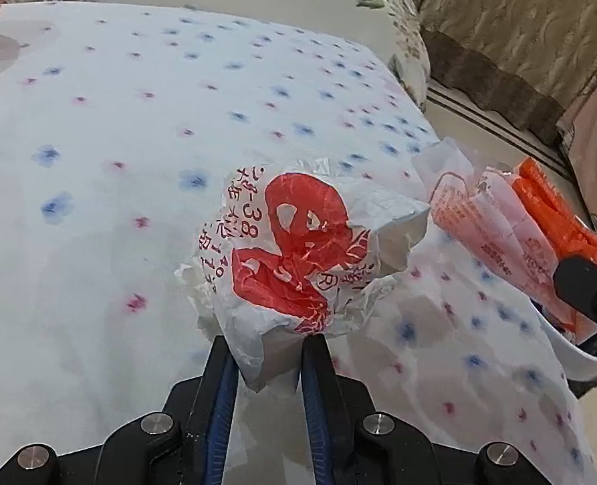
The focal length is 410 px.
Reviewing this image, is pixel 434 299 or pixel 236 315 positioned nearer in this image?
pixel 236 315

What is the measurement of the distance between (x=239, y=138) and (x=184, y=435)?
0.627ft

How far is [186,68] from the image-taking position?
10.96 inches

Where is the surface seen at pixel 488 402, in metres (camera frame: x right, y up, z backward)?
(0.090, -0.074, -0.168)

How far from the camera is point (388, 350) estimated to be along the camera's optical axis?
17.1 centimetres

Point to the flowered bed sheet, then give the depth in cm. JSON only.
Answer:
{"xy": [31, 217], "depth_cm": 15.6}

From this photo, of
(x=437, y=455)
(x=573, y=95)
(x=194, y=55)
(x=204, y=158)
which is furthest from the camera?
(x=573, y=95)

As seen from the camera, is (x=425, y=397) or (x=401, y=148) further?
(x=401, y=148)

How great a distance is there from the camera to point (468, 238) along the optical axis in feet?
0.52

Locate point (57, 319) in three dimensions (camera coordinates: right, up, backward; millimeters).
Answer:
(-89, -29, -132)

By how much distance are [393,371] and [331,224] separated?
0.305 feet

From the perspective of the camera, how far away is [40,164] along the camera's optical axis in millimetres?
178

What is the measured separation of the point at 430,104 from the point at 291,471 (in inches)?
70.30

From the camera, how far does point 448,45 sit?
5.849 feet

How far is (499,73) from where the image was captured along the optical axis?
5.891ft

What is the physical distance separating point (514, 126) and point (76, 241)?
226.5 centimetres

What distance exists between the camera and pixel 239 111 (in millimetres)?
257

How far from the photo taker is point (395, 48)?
805 mm
